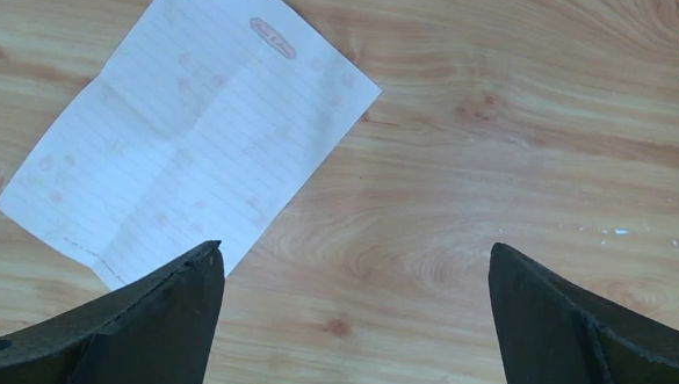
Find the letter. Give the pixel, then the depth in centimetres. (190, 129), 31.5 centimetres
